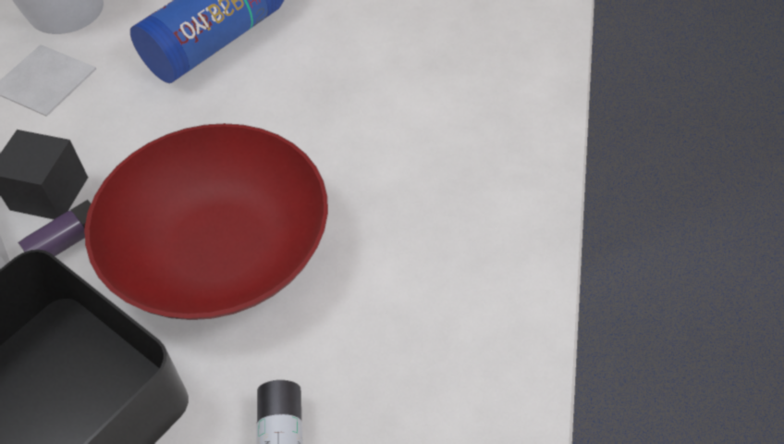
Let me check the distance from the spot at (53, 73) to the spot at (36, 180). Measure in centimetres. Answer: 15.3
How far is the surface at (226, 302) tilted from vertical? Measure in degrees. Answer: 57
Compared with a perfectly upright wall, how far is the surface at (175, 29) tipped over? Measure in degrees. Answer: 58
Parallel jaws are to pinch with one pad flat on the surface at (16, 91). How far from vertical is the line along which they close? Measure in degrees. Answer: 0
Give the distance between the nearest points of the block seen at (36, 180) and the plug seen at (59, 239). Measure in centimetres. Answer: 0.6
